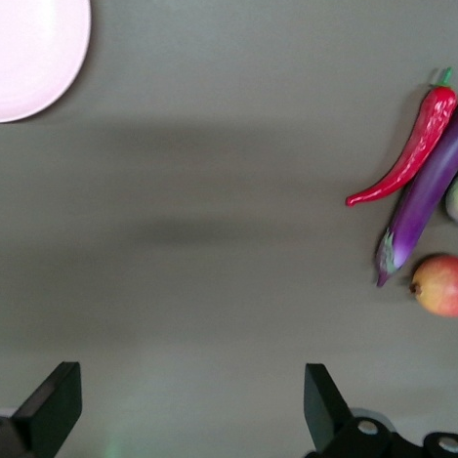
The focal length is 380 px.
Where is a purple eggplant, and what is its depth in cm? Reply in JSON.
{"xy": [424, 193], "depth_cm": 42.3}
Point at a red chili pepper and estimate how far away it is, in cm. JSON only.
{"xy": [439, 104], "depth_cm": 39.2}
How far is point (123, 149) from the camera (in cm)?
39.0
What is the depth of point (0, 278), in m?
0.43
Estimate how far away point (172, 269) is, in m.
0.45
